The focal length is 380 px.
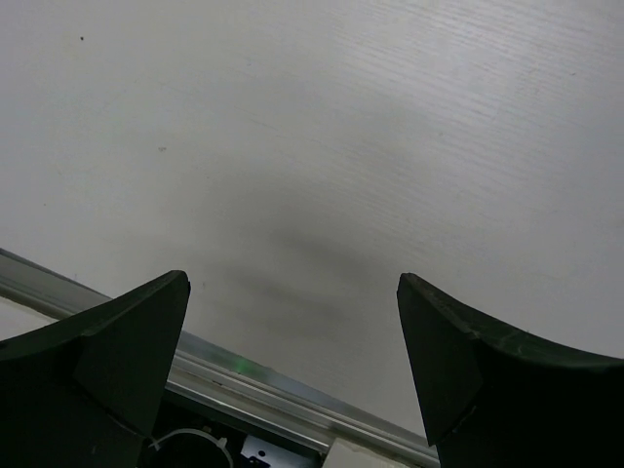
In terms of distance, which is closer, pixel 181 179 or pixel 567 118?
pixel 567 118

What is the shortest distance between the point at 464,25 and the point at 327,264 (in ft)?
0.55

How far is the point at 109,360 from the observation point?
0.306 feet

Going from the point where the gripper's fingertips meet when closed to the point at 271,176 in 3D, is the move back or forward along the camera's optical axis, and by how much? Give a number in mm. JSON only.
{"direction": "forward", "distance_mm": 112}

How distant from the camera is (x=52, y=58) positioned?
0.27 meters

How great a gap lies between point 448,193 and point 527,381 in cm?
19.7

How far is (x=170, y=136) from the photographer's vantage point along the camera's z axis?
0.877 ft

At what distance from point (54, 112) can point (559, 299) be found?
1.237ft

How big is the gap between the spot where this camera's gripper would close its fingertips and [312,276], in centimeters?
12.7

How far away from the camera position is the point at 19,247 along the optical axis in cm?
31.7

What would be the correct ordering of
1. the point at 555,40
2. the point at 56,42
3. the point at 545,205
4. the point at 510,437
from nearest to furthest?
the point at 510,437 → the point at 555,40 → the point at 545,205 → the point at 56,42

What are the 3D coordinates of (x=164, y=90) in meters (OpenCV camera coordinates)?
(-0.096, -0.100, 0.259)

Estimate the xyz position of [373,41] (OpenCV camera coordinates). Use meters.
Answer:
(0.041, -0.118, 0.228)

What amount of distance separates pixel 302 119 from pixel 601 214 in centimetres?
19.3

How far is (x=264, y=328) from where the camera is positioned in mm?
295

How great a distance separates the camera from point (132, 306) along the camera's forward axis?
0.346 feet

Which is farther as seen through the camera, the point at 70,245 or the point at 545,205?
the point at 70,245

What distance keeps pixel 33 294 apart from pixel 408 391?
13.05 inches

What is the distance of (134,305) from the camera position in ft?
0.35

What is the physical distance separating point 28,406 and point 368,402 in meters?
0.27

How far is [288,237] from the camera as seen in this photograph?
0.890 ft

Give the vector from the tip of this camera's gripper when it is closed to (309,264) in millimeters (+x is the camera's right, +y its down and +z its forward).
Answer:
(9, 2, 124)

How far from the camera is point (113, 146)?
27.7 cm

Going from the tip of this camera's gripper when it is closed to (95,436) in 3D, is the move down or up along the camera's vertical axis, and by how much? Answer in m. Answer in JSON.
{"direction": "down", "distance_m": 0.029}

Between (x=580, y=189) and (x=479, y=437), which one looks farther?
(x=580, y=189)

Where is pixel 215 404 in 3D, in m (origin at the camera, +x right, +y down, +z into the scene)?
(-0.077, 0.144, 0.330)

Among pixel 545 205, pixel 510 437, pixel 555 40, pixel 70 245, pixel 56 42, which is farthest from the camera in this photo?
pixel 70 245
